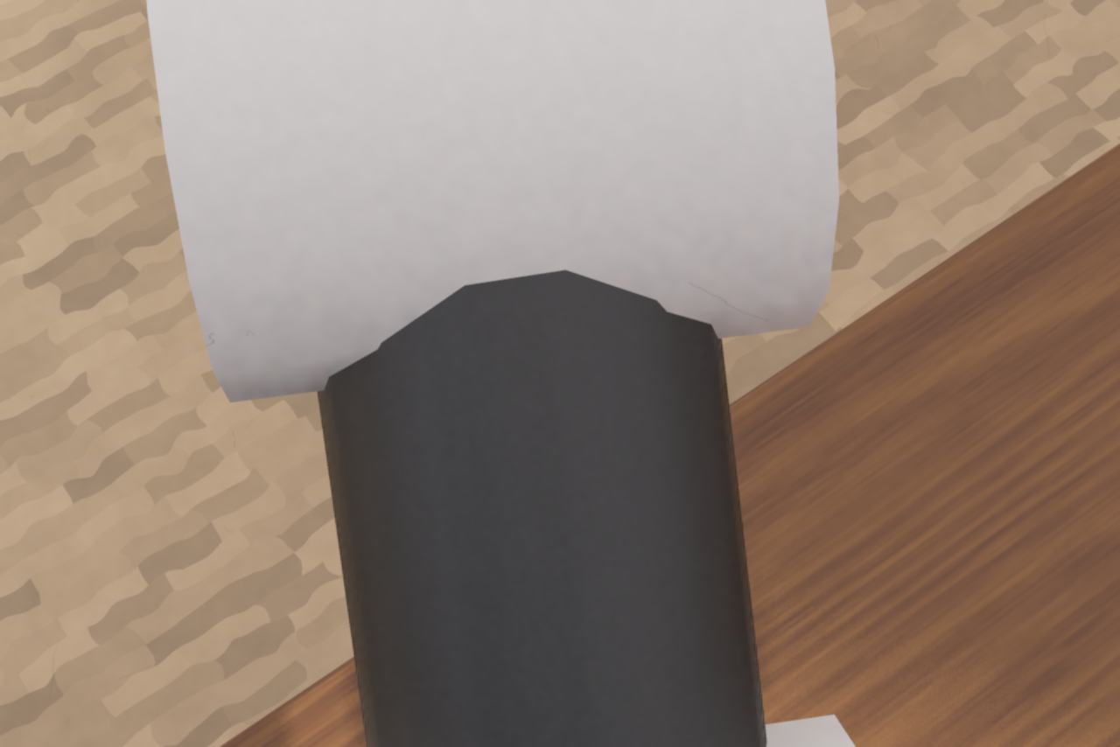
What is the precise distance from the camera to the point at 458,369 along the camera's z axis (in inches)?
10.21

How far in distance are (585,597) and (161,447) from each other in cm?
116.4

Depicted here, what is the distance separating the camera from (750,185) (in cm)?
25.3

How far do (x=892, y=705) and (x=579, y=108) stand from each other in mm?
296

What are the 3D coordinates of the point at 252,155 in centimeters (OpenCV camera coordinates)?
(-3.9, -2.8, 24.3)

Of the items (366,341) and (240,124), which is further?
(366,341)

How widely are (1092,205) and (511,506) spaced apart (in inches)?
14.33

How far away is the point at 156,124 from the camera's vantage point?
1.526 m

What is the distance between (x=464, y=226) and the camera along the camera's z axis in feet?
0.821

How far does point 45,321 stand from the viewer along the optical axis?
1440 mm

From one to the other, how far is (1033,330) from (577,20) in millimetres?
340

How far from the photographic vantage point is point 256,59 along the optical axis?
0.243 meters

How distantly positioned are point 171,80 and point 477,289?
49 millimetres

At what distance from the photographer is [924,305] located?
1.836ft

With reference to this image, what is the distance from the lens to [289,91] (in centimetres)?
24.3

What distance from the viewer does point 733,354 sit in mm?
1425

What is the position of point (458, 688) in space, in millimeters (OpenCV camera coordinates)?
(-14, 44, 267)

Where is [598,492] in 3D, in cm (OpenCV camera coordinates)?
(0.5, 1.6, 26.2)

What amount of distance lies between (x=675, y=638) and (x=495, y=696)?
27mm
